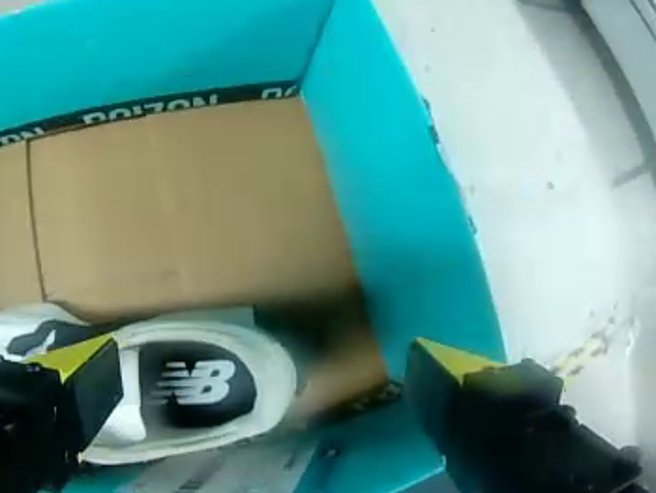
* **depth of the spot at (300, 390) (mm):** 294
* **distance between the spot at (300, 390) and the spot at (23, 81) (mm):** 304
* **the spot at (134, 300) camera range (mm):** 271
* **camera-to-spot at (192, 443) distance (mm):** 190
